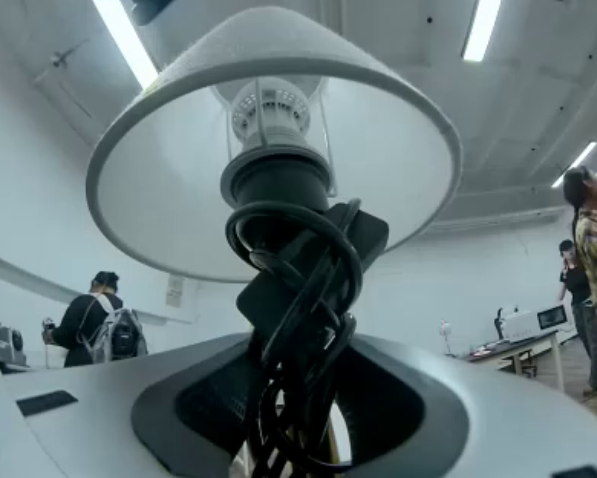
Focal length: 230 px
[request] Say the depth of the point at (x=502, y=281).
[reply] 348 cm
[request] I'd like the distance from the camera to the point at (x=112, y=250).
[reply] 252 cm
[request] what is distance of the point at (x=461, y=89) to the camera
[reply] 223 cm
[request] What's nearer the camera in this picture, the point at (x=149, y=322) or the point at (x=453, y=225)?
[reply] the point at (x=149, y=322)
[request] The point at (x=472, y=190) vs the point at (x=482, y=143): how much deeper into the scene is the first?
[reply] 109 cm
